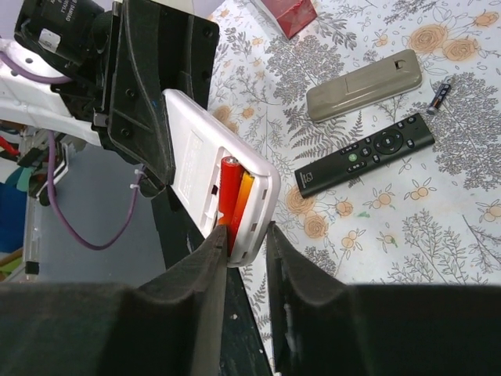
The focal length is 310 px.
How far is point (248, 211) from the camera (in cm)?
13.0
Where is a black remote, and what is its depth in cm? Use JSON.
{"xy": [364, 155], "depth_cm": 33.7}
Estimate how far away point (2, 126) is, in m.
0.939
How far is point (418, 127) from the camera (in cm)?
31.6
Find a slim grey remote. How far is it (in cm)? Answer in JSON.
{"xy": [364, 84], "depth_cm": 35.7}
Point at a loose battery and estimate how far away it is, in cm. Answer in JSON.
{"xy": [442, 96], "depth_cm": 31.8}
